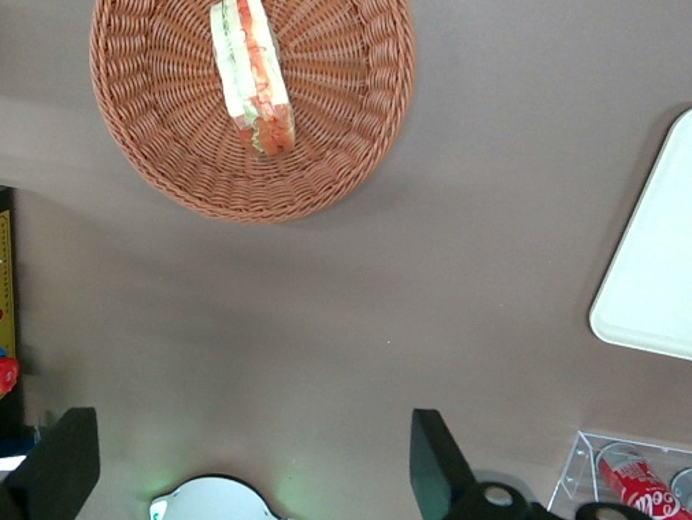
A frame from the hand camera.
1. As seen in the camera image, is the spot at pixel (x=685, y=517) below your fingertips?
Yes.
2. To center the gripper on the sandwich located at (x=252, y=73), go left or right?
left
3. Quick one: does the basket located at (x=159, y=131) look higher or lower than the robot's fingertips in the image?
Higher.
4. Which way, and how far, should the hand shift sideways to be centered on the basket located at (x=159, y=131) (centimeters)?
left by 13
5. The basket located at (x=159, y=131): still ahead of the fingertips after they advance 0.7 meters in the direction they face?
No.
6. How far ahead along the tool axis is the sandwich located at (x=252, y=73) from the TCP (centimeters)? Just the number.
29
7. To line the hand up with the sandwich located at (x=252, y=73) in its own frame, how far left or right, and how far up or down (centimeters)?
left by 2, then up by 14
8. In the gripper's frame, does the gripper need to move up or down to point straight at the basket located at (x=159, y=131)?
up
